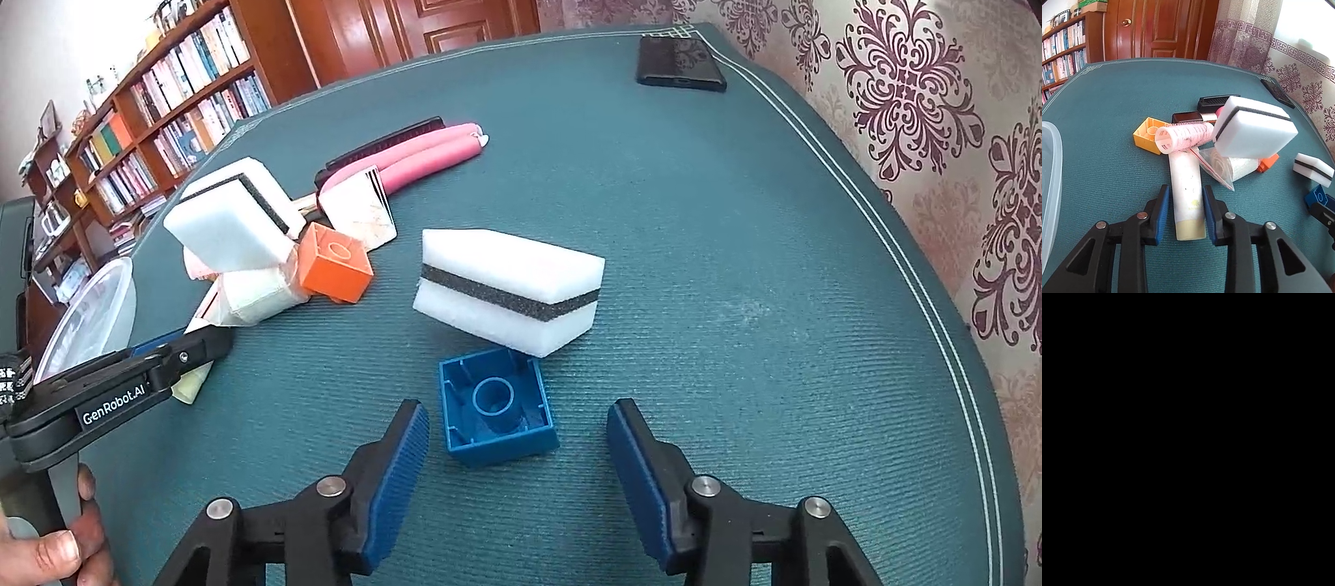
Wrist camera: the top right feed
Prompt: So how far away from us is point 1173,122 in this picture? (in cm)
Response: Approximately 16.8 centimetres.

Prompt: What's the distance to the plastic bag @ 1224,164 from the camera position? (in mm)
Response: Approximately 116 millimetres.

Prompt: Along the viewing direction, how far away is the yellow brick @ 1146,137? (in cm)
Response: Approximately 14.1 centimetres.

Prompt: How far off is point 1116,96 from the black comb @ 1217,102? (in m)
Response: Approximately 0.183 metres.

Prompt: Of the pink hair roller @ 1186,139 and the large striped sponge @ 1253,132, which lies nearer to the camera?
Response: The large striped sponge.

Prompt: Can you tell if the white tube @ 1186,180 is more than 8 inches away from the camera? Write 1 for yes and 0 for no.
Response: 0

